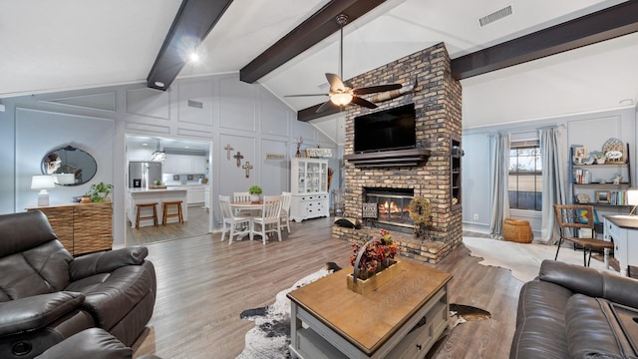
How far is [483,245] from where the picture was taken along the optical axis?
4.32m

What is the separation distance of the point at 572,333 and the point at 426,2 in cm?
362

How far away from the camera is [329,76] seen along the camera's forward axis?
263 centimetres

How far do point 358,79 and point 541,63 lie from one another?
2.99 meters

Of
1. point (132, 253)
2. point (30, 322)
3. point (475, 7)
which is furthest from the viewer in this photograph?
point (475, 7)

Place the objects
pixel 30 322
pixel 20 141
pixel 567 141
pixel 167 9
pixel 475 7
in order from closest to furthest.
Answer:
pixel 30 322
pixel 167 9
pixel 475 7
pixel 20 141
pixel 567 141

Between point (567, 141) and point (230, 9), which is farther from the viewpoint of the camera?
point (567, 141)

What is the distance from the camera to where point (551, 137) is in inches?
178

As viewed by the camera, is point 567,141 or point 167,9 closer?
point 167,9

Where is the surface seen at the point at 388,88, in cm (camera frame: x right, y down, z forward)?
(85, -111, 283)

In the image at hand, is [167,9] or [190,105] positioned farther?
[190,105]

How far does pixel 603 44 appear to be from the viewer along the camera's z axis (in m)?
3.13

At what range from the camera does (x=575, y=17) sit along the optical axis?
9.37 feet

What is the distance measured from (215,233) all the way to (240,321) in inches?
142

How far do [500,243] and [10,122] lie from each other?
842 cm

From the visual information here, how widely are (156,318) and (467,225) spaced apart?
620cm

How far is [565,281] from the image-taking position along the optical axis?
161 cm

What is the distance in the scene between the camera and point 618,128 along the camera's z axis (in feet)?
13.2

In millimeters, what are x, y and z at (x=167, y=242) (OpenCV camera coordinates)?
(-2983, 1250, 4574)

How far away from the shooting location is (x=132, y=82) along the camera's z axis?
4.37 metres

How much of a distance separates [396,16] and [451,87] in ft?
4.98

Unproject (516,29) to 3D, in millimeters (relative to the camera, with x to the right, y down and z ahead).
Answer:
(2708, -2053, 3170)

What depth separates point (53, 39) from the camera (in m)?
2.25
